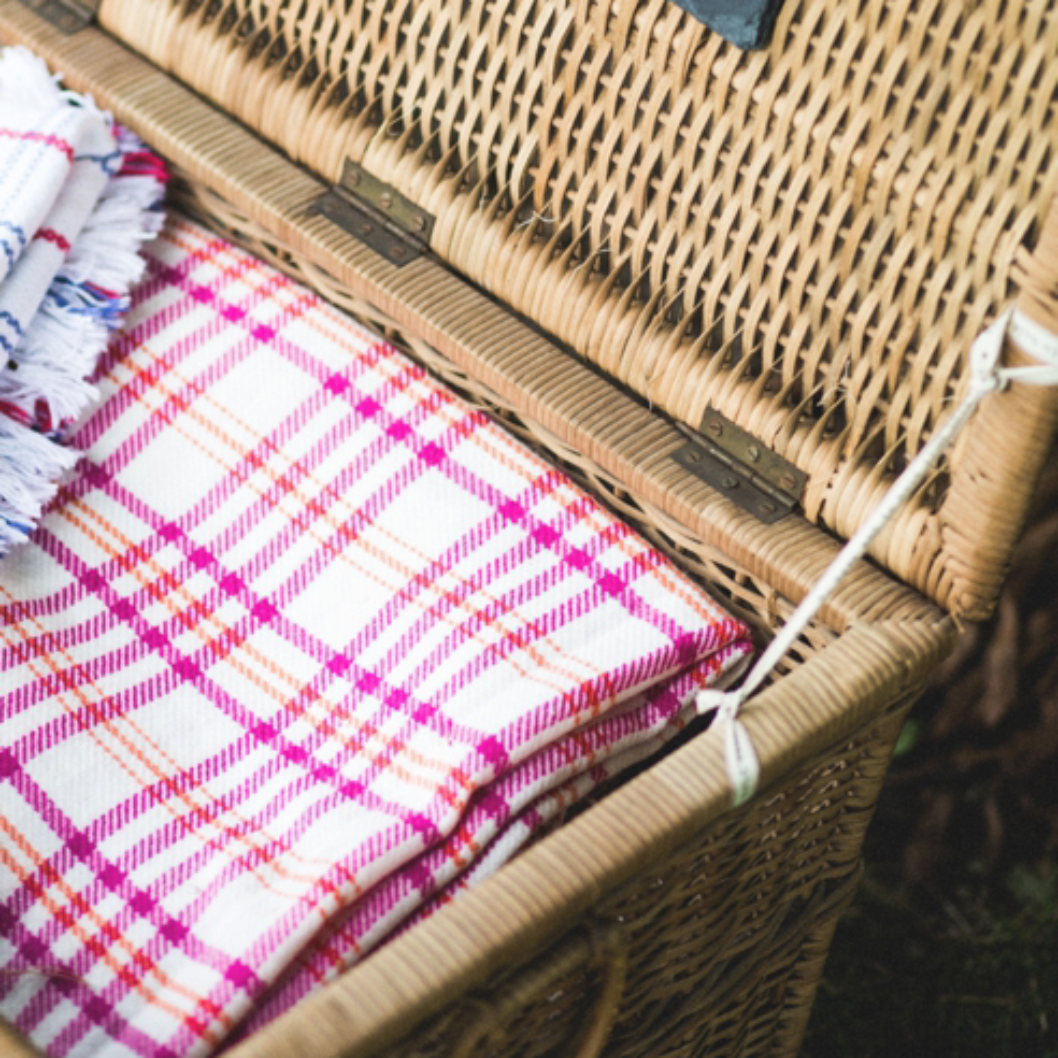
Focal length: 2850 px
In this image, the depth of the surface at <65, 319> is roughly 1.228 m.
In the real scene, the surface at <472, 276> and the knotted cord end @ <734, 740> are separated by 0.281 m, point to point.
The actual distance between the surface at <837, 18> and the folded blanket @ <261, 678> is close to 0.350 m.
